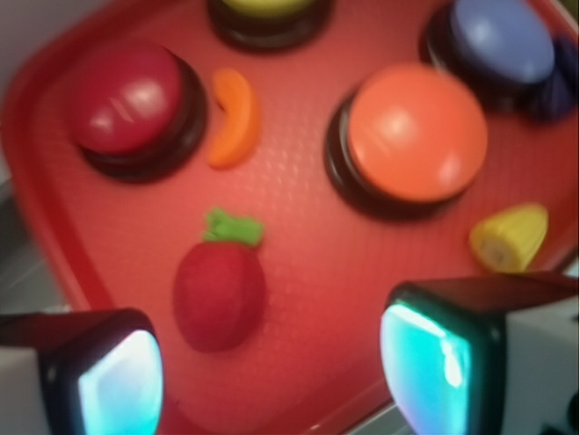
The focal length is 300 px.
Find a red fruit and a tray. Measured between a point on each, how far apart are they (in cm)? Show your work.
Red fruit: pixel (220, 285), depth ≈ 13.5 cm
Tray: pixel (306, 373), depth ≈ 16.3 cm
Difference in the image plane ≈ 7.0 cm
Depth difference = 16.3 − 13.5 = 2.8 cm
Straight-line distance = √(difference in the image plane² + depth difference²) = √(7.0² + 2.8²) = 7.5 cm
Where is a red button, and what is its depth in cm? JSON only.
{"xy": [418, 129], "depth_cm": 14.4}
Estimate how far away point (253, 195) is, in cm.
17.8
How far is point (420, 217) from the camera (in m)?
0.17
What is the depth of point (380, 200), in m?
0.15
